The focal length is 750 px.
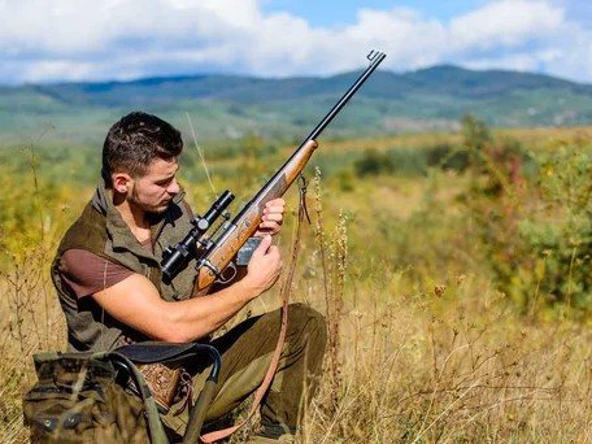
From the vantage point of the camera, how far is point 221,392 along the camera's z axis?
352 centimetres

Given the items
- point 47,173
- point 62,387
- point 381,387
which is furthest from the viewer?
point 47,173

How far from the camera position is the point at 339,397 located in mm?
3676

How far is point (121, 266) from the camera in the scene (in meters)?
3.13

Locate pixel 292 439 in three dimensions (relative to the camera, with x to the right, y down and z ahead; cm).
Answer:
(-1, 101, 347)

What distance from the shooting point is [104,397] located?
2.70 m

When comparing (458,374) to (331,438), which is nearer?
(331,438)

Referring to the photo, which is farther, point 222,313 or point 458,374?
point 458,374

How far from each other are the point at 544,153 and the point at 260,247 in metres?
5.86

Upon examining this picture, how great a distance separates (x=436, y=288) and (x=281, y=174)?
1012 millimetres

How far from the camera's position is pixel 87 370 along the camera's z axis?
2717 mm

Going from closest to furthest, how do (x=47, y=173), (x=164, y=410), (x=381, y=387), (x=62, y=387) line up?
(x=62, y=387), (x=164, y=410), (x=381, y=387), (x=47, y=173)

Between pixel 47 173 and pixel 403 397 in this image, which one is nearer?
pixel 403 397

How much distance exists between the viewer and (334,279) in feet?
13.3

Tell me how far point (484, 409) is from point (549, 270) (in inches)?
232

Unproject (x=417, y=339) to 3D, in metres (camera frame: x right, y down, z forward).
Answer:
(0.71, 0.69, 4.37)

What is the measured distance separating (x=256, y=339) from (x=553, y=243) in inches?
252

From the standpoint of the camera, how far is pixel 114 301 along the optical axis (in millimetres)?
3072

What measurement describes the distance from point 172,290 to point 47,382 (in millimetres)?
837

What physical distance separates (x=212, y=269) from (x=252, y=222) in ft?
1.00

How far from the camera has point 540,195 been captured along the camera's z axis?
8.84 metres

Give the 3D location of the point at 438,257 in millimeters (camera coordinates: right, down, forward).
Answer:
(2426, 610, 12680)

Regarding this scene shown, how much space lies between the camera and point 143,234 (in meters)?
3.52
